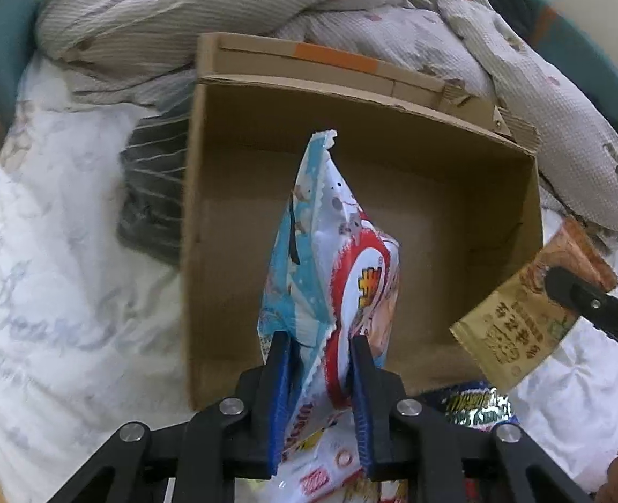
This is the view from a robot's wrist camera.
<question>Distance from pixel (101, 28) to pixel (84, 102)?
Options: 0.060m | 0.097m | 0.252m | 0.156m</question>
<answer>0.097m</answer>
<question>I'd like the distance from the camera to pixel (521, 24).
Options: 0.414m | 0.780m | 1.468m | 0.220m</question>
<answer>0.780m</answer>
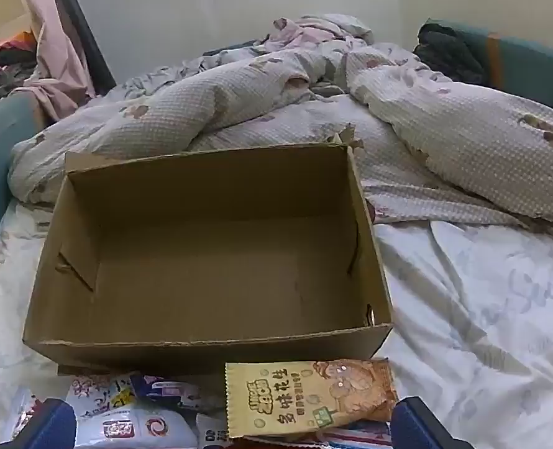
<question>Distance from pixel (105, 290) to pixel (122, 304)?
Options: 0.029m | 0.061m</question>
<answer>0.029m</answer>
<question>I'd like the distance from the camera to pixel (122, 304).
Options: 0.102m | 0.054m | 0.360m | 0.192m</question>
<answer>0.360m</answer>
